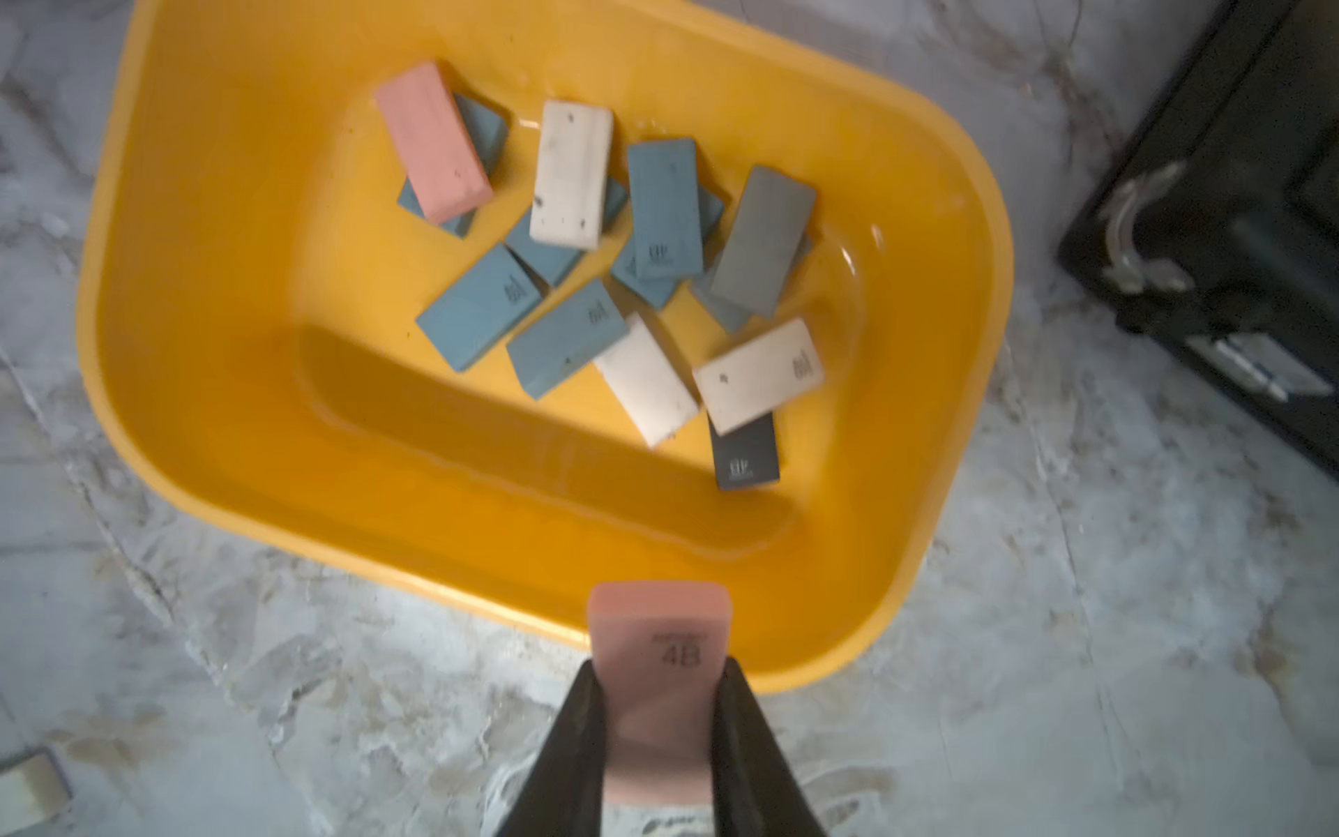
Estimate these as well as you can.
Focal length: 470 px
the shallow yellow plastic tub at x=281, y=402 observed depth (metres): 0.17
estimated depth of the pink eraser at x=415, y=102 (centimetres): 16
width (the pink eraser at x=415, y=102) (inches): 1
